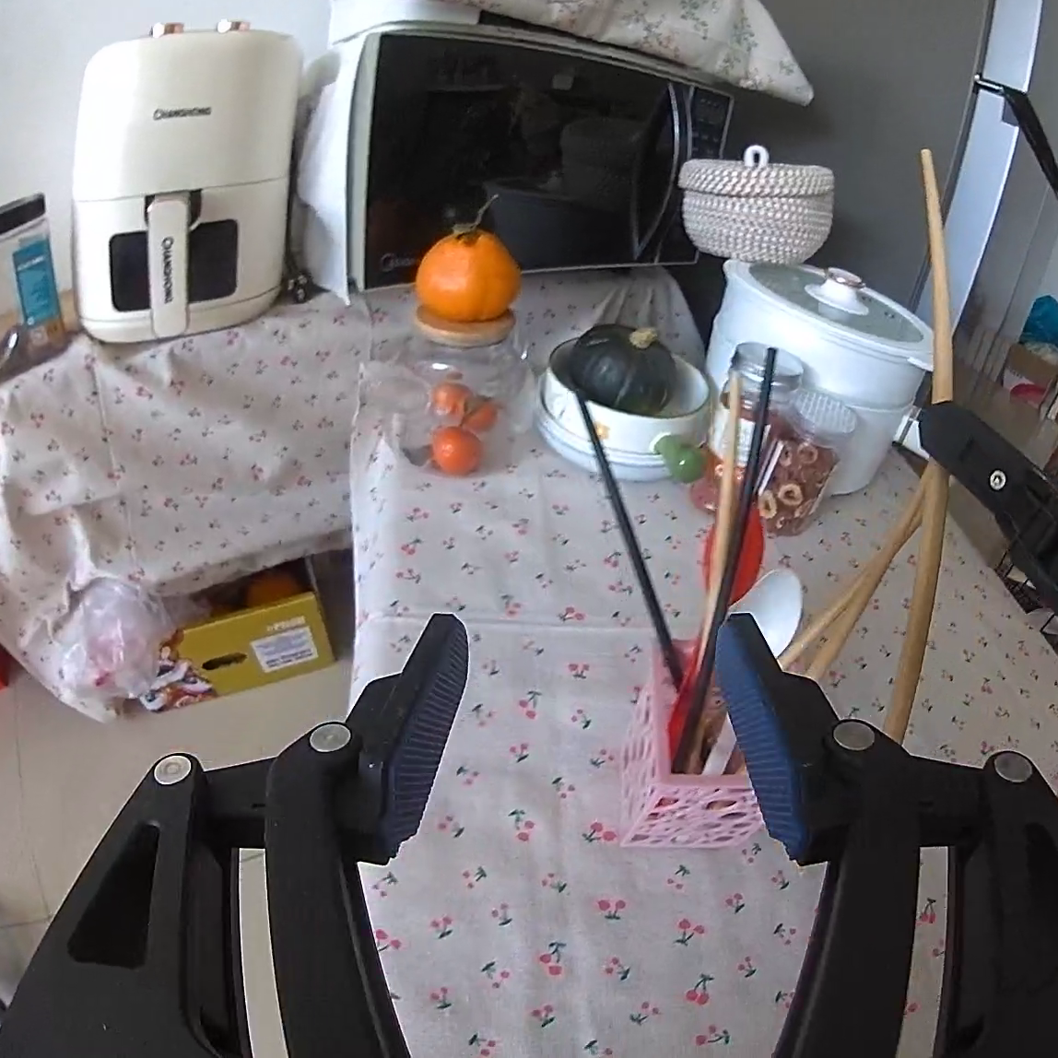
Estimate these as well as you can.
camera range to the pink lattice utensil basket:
8.8 in
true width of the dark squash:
3.9 in
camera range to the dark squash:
18.7 in
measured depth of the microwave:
19.6 in
